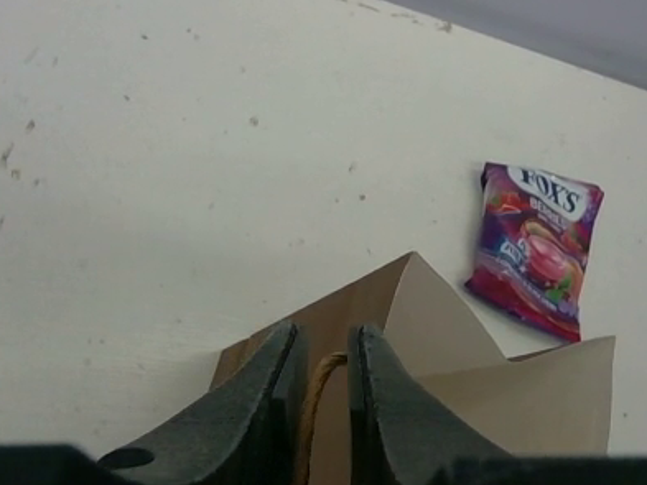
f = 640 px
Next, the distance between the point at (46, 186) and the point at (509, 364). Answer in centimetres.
35.1 cm
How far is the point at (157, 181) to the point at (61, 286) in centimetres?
10.2 cm
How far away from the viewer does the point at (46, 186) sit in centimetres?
45.2 cm
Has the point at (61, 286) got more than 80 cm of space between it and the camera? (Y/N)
N
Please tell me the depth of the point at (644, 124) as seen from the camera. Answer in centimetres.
71.5 cm
